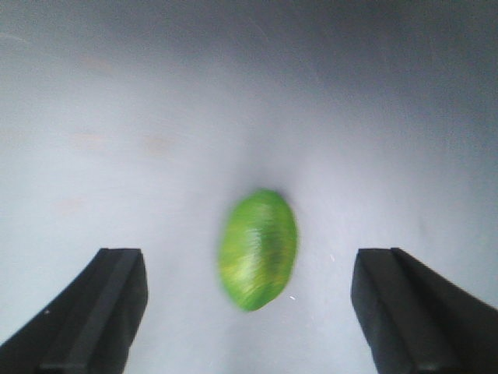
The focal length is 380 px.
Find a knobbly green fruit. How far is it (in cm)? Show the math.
Position in the image: (257, 255)
Edge pixels: (243, 309), (272, 191)
Size in pixels = √((272 - 243)² + (309 - 191)²) = 122 px
Physical size ≈ 8.7 cm
Distance = focal length · physical size / size in pixels = 380 · 8.7 / 122 = 27.1 cm
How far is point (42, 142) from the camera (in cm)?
29.9
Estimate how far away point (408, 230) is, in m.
0.288
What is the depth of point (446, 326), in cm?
8.3
